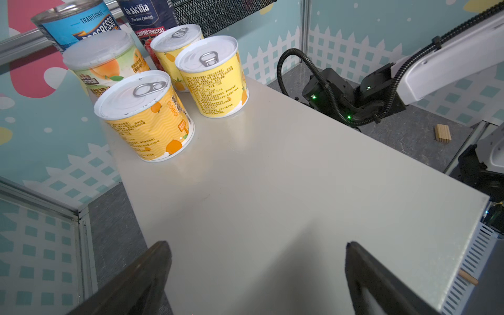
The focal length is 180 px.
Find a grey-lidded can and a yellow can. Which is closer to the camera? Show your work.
Grey-lidded can: at (79, 19), depth: about 21.5 cm
Yellow can: at (209, 63), depth: about 19.0 cm
Compare the depths: 19.0 < 21.5
Answer: yellow can
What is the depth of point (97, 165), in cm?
61.6
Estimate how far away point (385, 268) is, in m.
0.074
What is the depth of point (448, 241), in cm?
11.6
